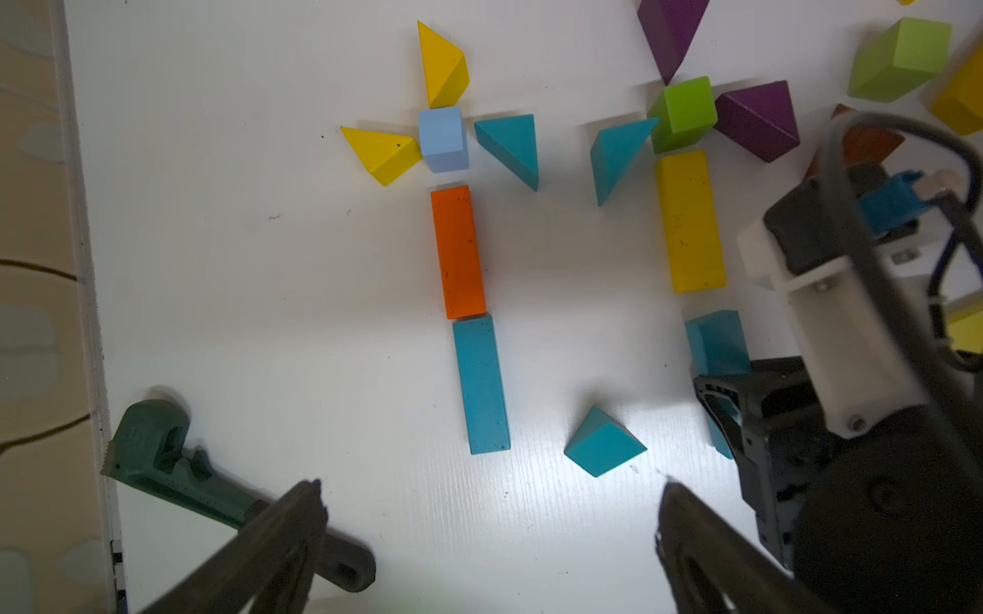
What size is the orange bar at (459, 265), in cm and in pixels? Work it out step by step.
Real size ≈ 8.8 cm
Edge pixels: (449, 189), (467, 316)
Size in pixels = √((467 - 449)² + (316 - 189)²) = 128 px
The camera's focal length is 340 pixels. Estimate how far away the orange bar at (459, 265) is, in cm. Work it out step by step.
Depth = focal length · real size / size in pixels = 340 · 8.8 / 128 = 23.4 cm
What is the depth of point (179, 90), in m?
0.286
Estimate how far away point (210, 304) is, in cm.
27.9
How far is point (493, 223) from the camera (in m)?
0.261
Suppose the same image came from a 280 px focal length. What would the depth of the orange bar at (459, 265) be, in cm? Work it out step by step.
Depth = focal length · real size / size in pixels = 280 · 8.8 / 128 = 19.2 cm
